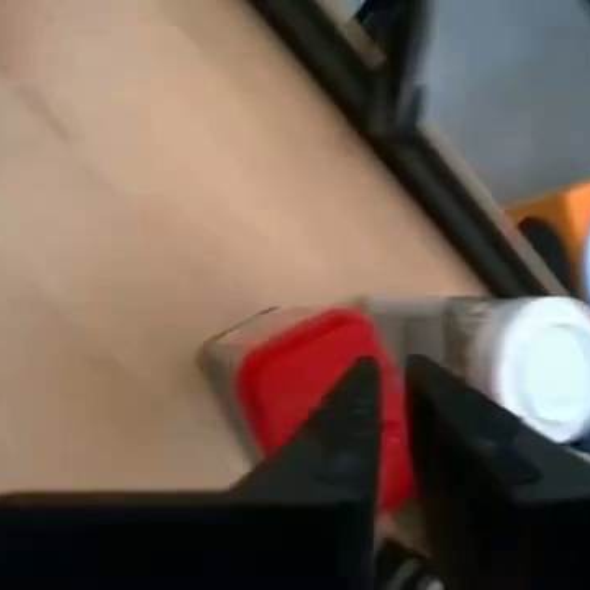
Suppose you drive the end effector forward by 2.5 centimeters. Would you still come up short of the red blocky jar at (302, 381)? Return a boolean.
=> true
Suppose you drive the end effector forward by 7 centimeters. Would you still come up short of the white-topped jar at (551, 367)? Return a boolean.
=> false
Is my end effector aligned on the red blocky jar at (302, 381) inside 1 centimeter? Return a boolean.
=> false
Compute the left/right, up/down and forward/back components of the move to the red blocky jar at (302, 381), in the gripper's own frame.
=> left: 2.0 centimeters; down: 2.4 centimeters; forward: 4.5 centimeters
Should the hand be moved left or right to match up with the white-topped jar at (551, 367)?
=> right
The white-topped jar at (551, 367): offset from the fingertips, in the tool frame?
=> right: 5.5 centimeters; down: 2.1 centimeters; forward: 4.7 centimeters
